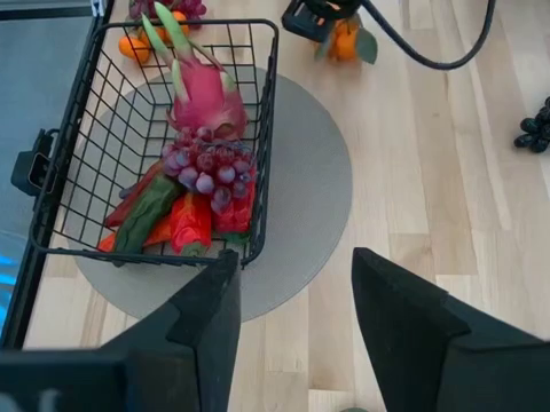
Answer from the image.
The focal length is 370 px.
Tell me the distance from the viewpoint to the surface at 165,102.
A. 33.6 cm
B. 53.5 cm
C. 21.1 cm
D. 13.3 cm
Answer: B
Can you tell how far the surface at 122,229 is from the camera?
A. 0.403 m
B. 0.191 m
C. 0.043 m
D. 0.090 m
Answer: A
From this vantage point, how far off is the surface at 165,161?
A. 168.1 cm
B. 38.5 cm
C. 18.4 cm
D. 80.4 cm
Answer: B
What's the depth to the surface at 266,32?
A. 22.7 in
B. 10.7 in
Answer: A
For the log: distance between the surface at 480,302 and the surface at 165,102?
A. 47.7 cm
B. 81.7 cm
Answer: A
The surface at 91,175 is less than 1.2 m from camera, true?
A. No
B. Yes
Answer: B
